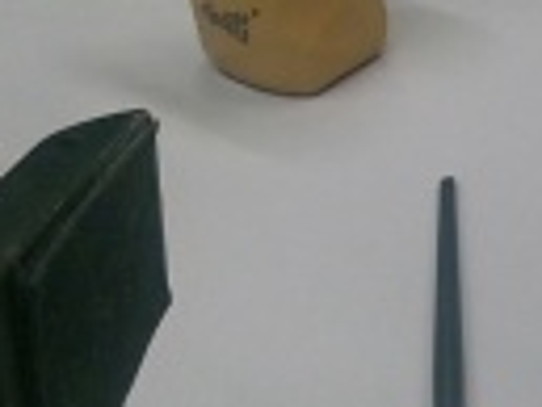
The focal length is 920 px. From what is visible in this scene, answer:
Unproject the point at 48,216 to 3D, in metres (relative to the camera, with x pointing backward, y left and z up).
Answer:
(-0.082, 0.019, -0.001)

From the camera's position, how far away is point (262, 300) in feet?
0.916

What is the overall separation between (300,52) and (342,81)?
0.027 m

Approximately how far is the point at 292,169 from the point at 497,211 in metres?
0.079

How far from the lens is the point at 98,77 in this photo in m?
0.420

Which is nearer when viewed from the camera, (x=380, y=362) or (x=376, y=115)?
(x=380, y=362)

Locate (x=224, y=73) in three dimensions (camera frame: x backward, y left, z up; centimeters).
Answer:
(-40.2, 1.9, 5.7)

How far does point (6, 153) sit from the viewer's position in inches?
14.96

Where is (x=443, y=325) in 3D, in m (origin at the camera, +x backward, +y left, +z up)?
(-0.248, -0.047, -0.033)

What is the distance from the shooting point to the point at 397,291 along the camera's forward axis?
26.9 centimetres

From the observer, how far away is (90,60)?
43.6 centimetres

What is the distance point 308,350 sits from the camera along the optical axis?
25.8cm

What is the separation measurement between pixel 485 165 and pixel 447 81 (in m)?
0.063

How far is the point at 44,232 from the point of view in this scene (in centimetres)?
8.1

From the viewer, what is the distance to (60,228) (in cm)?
8.3

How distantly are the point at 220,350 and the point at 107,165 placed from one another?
178mm

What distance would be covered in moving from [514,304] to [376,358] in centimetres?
4.3

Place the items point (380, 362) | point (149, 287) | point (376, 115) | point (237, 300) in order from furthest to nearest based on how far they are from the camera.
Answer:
point (376, 115) > point (237, 300) > point (380, 362) > point (149, 287)

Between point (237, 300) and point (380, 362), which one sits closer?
point (380, 362)

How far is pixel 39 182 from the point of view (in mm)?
89

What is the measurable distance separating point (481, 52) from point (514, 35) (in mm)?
20

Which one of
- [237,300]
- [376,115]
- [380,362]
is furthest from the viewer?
[376,115]
